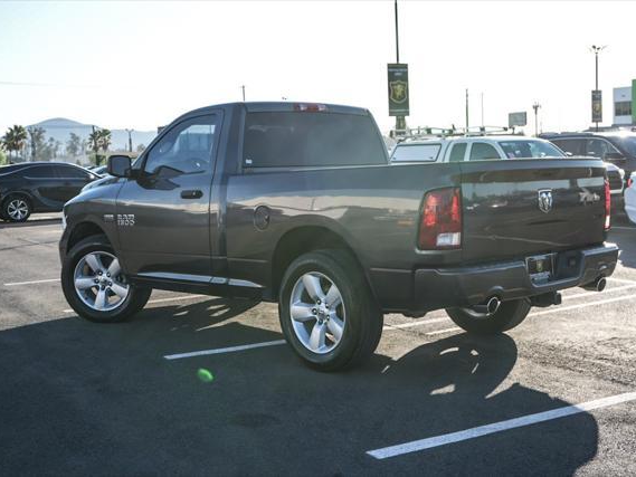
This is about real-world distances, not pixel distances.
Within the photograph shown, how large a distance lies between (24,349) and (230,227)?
203cm

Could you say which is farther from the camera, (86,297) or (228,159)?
(86,297)

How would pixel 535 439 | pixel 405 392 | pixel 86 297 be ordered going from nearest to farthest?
pixel 535 439 < pixel 405 392 < pixel 86 297

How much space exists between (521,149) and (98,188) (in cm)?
880

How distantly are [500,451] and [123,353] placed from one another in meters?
3.41

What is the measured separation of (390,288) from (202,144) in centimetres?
236

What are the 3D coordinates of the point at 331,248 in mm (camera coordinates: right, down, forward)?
(97, 73, 5753)

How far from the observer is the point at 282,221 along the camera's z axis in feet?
19.0

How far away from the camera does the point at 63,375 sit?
569cm

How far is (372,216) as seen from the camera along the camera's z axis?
5197 mm

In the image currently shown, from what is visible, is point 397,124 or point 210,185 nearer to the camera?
point 210,185

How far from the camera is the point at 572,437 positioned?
424 cm

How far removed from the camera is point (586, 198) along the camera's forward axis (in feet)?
18.8

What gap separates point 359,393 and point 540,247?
62.2 inches

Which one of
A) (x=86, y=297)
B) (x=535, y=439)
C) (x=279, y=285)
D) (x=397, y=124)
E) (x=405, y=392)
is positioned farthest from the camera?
(x=397, y=124)

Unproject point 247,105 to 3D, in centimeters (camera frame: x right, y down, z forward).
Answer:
(-57, -108, 647)

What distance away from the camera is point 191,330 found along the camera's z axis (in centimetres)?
729

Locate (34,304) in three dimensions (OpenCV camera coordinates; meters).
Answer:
(-3.11, 0.72, 8.78)

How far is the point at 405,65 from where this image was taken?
30.2 metres

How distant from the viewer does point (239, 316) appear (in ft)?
25.9

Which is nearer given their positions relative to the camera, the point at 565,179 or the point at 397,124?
the point at 565,179

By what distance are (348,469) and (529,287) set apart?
2016 mm

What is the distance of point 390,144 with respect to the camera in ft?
79.5
